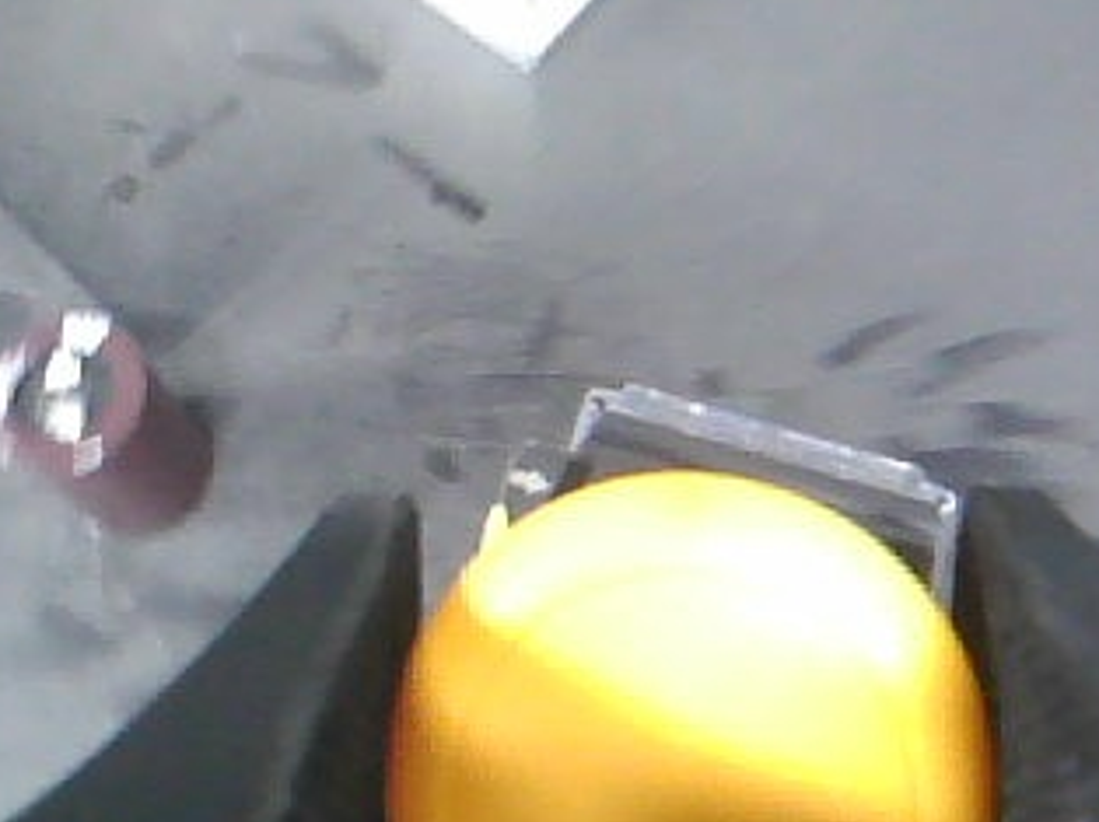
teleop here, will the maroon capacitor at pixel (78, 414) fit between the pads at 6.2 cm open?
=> yes
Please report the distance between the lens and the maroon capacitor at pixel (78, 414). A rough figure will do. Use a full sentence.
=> As far as I can tell, the maroon capacitor at pixel (78, 414) is 32 cm from the camera.
